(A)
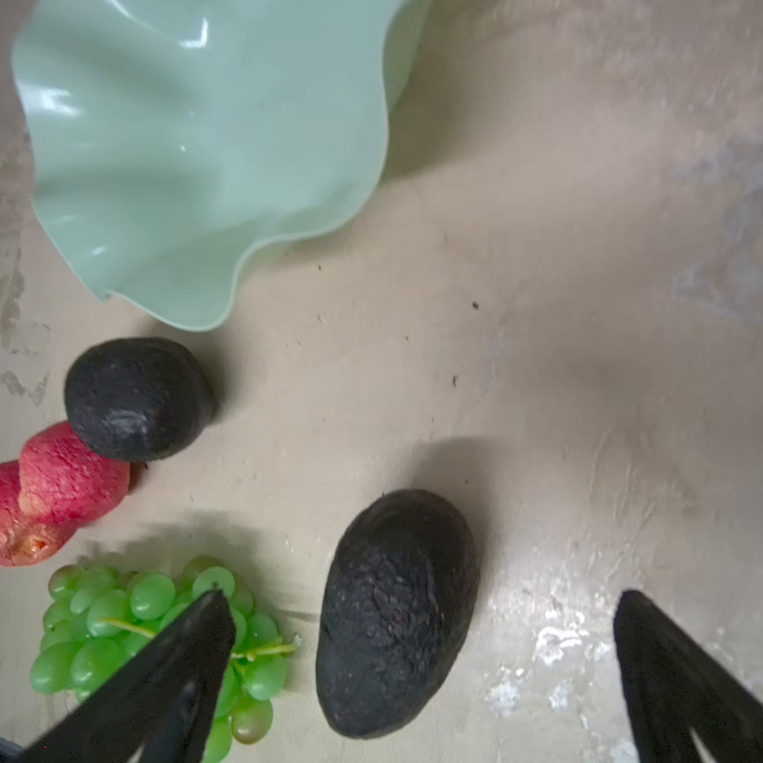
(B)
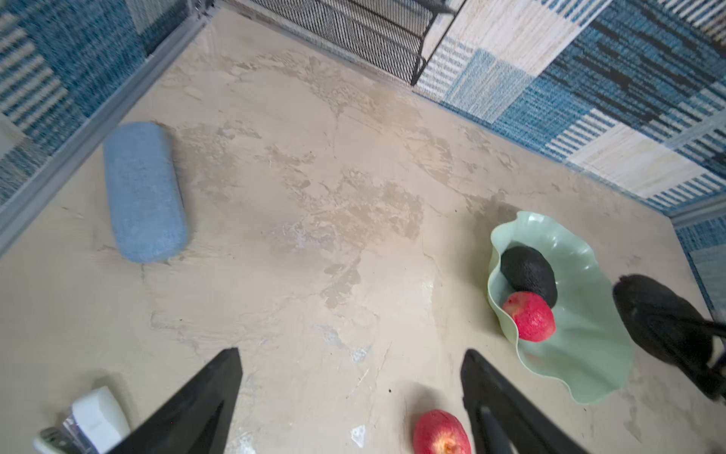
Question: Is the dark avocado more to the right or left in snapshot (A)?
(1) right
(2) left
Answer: (2) left

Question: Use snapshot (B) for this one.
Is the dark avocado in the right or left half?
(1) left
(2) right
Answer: (2) right

